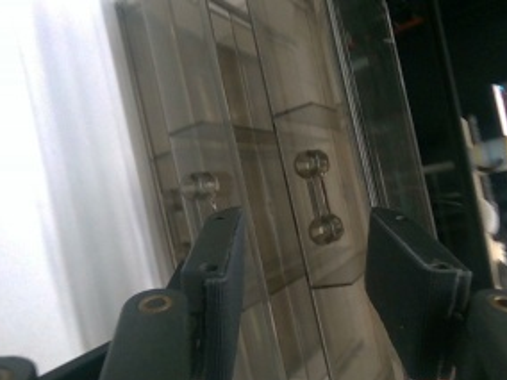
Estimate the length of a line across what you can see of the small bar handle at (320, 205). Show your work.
Physical span ≈ 3.7 cm
Endpoints: (308, 149), (329, 243)
Apparent span = sqrt((329 - 308)^2 + (243 - 149)^2) = 96 px
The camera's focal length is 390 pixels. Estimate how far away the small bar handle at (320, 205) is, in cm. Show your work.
Depth = focal length * physical span / apparent span = 390 * 3.7 / 96 = 15.0 cm
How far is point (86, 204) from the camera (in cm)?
16.1
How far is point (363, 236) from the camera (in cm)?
14.5
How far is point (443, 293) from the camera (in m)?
0.071
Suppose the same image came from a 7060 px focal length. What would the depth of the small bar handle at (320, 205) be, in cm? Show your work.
Depth = focal length * physical span / apparent span = 7060 * 3.7 / 96 = 272.1 cm
